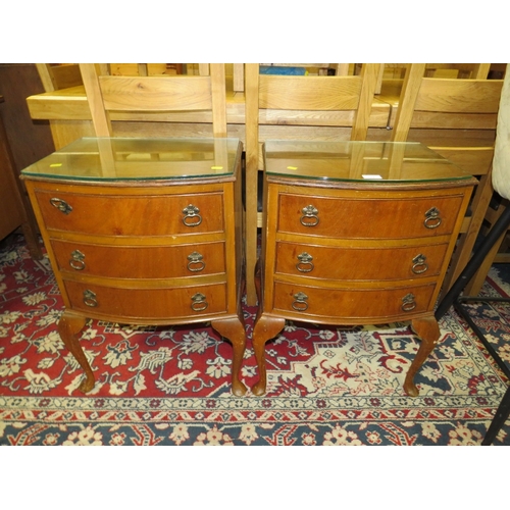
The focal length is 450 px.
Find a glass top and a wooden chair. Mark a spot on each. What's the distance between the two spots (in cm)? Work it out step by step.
Glass top: pixel (140, 158), depth ≈ 113.2 cm
Wooden chair: pixel (294, 113), depth ≈ 132.9 cm
Difference across the image ≈ 44.0 cm
Depth difference = 132.9 - 113.2 = 19.7 cm
Distance = √(difference across the image² + depth difference²) = √(44.0² + 19.7²) = 48.2 cm
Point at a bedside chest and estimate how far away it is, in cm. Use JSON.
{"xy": [143, 236], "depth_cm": 104.8}
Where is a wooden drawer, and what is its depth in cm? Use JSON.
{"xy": [132, 214], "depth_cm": 102.4}
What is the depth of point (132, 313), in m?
1.163
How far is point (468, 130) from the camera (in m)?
1.401
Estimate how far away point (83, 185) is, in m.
0.994
